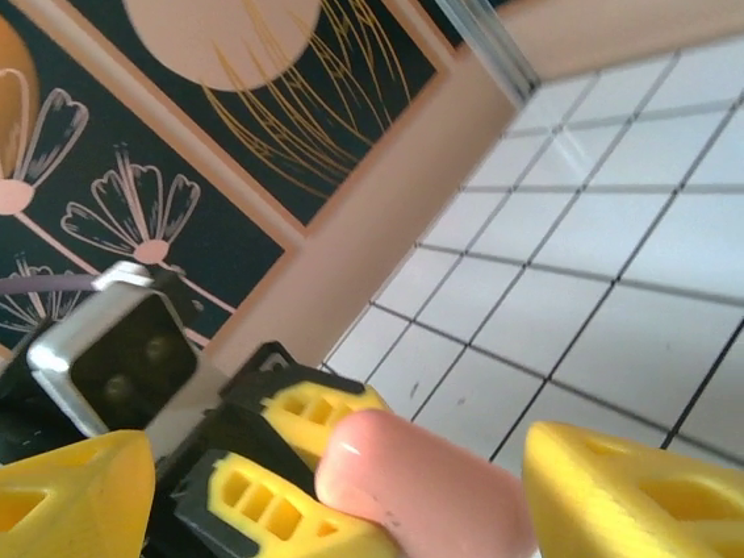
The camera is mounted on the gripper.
> How far would my fingertips travel in a straight line to get to the white tile at (x=648, y=346)? Give it in centimeters. Tell me briefly.
That's about 35 centimeters.
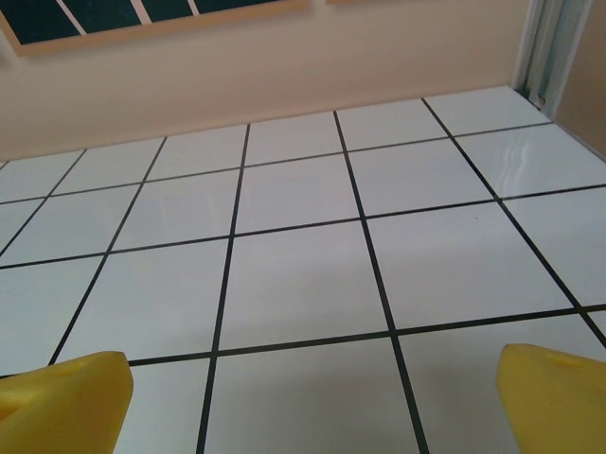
> How far would my fingertips travel in a straight line to get to the white tile at (x=325, y=399)? Give it in centimeters. Tell me briefly.
That's about 10 centimeters.
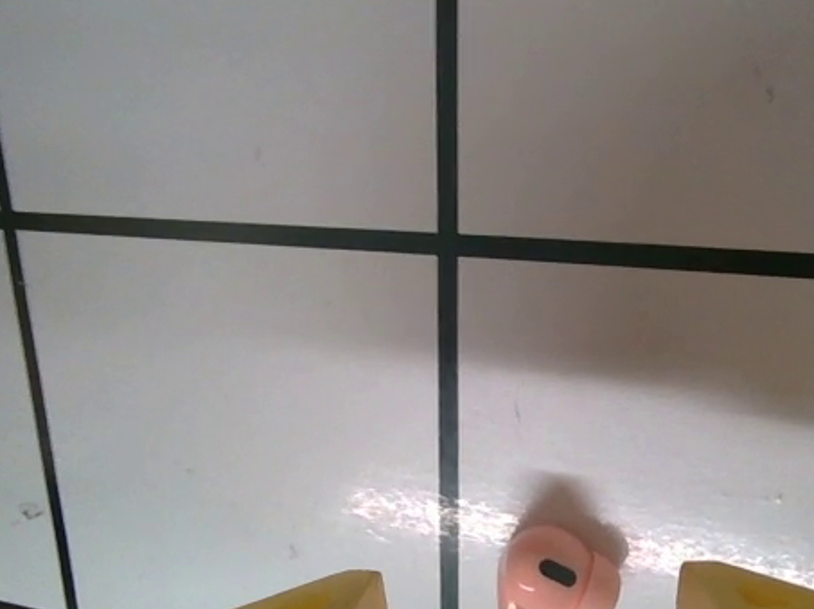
> How far would my fingertips travel in a straight line to get to the small salmon-pink plastic earbud? Give it in centimeters. Tell me briefly.
That's about 4 centimeters.
